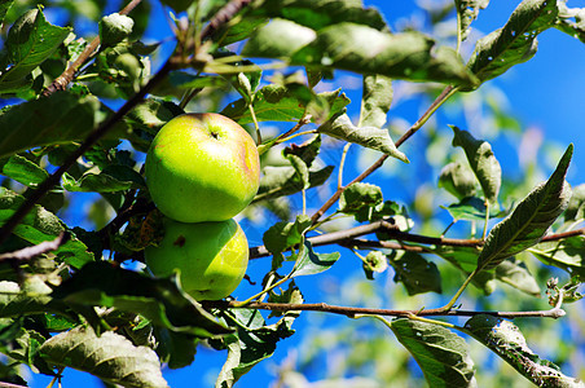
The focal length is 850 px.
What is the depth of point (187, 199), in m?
0.514
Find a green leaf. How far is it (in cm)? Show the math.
Location: (381, 54)
Edges: (264, 42), (474, 78)
Size in the image = √((474 − 264)² + (78 − 42)²) = 213 px
Actual size ≈ 9.8 cm
Depth = focal length × actual size ÷ size in the image = 850 × 9.8 ÷ 213 = 39.1 cm
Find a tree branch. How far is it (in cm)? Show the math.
Location: (382, 312)
Edges: (203, 304), (563, 314)
Size in the image = √((563 − 203)² + (314 − 304)²) = 360 px
Actual size ≈ 22.5 cm
Depth = focal length × actual size ÷ size in the image = 850 × 22.5 ÷ 360 = 53.1 cm
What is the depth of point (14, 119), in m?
0.425
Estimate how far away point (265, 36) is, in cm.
40.5
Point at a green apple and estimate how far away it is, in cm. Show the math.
Location: (202, 168)
Edges: (146, 175), (259, 162)
Size in the image = √((259 − 146)² + (175 − 162)²) = 114 px
Actual size ≈ 7.0 cm
Depth = focal length × actual size ÷ size in the image = 850 × 7.0 ÷ 114 = 52.2 cm
